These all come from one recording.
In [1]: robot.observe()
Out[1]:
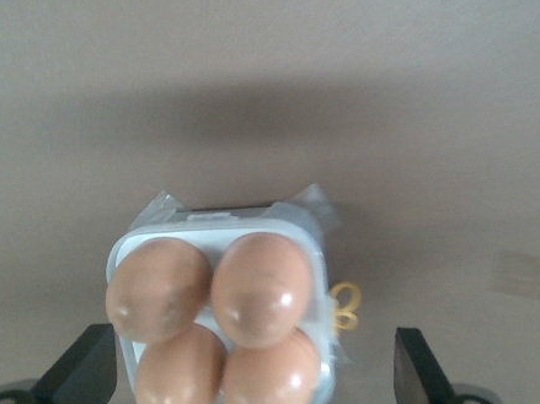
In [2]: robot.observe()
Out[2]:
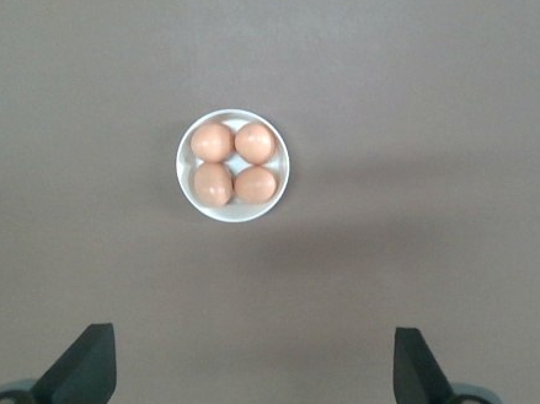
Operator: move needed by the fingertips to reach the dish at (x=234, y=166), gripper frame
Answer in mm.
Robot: left by 48mm, up by 16mm, forward by 366mm
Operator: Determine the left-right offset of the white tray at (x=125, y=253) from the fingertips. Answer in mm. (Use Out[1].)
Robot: left by 63mm
